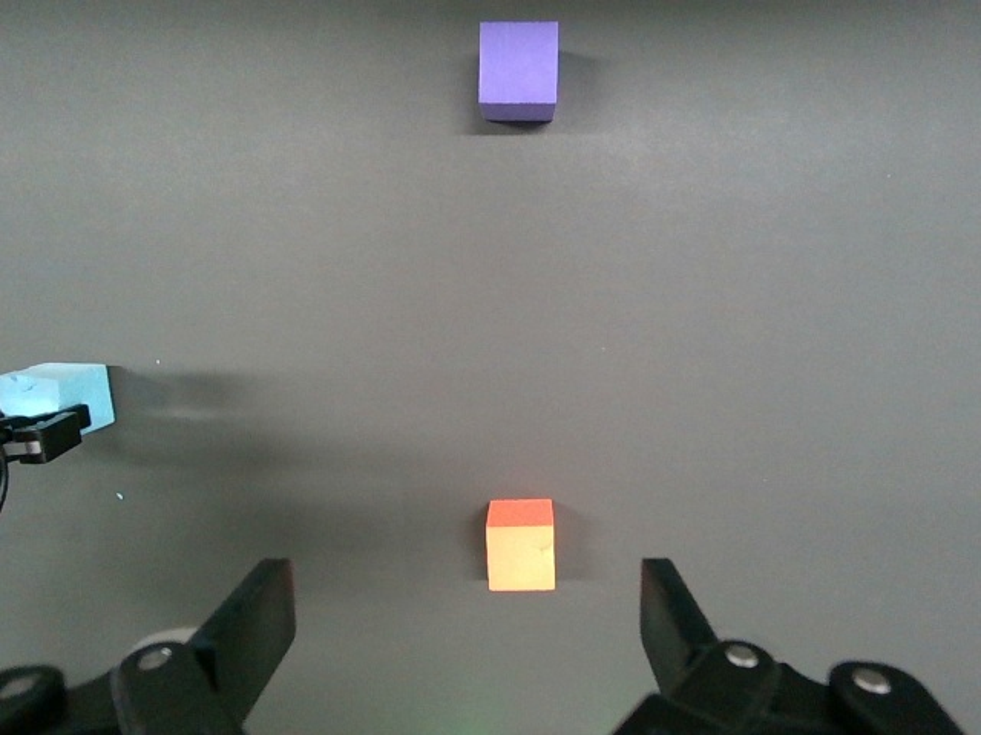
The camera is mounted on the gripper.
**If the camera photo were rotated 360 degrees, which side of the light blue block seen at column 52, row 386 would the orange block seen at column 518, row 524 appear on: left or right?**
Right.

**If the picture were mirrored vertically, on which side of the orange block seen at column 518, row 524 would the light blue block seen at column 52, row 386 show up, right or left?**
Left.

**Working up from the photo's lower edge, would the purple block seen at column 518, row 52 be met later than the orange block seen at column 518, row 524?**
Yes.

